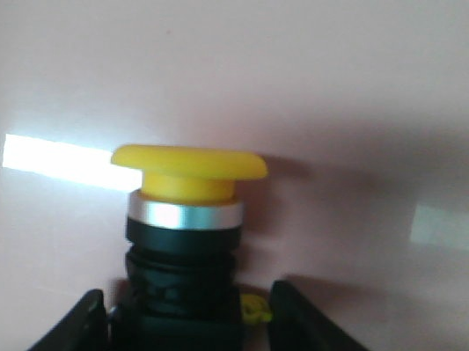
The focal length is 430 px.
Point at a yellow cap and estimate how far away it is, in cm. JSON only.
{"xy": [184, 175], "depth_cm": 9.4}
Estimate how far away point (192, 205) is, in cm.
9.5
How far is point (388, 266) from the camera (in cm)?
12.8
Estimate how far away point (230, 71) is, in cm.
12.8
